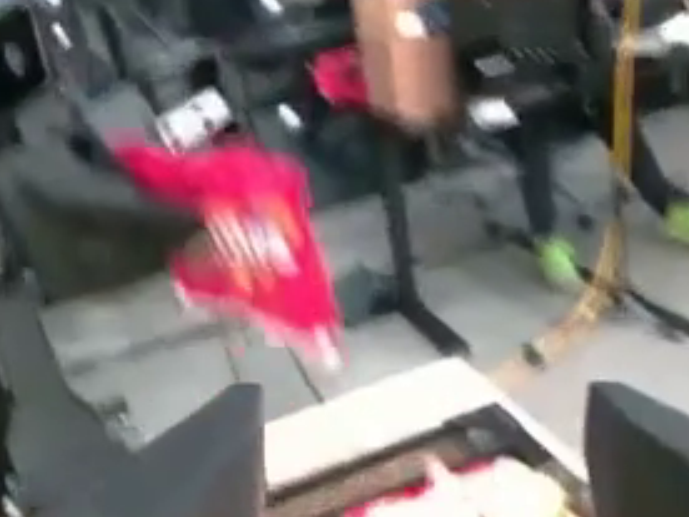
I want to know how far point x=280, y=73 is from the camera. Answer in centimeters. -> 357.9cm
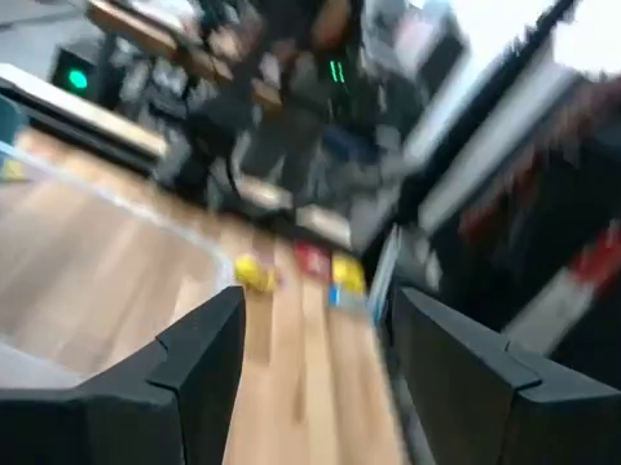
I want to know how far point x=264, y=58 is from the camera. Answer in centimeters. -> 59.1cm
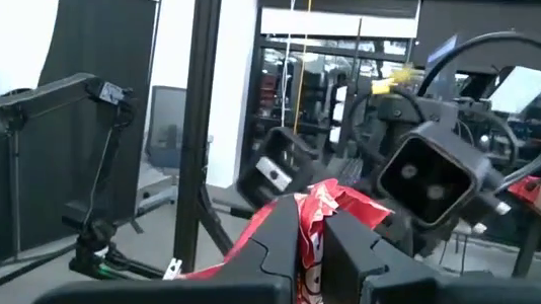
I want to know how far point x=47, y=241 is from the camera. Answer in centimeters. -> 217.4cm
